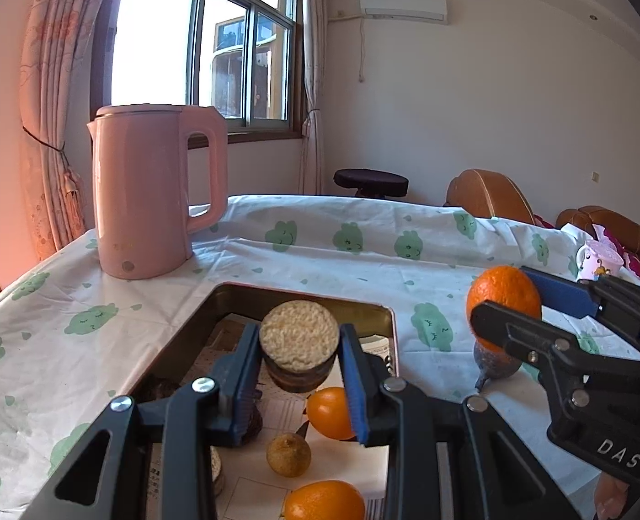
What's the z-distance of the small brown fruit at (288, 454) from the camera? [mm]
about 123 mm

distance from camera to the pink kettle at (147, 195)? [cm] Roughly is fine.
about 28 cm

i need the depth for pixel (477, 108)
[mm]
about 1916 mm

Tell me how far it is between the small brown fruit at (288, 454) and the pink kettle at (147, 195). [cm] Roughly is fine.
about 30 cm

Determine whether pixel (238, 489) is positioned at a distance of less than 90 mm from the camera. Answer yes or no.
no

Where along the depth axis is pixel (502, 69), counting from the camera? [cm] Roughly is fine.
about 165 cm

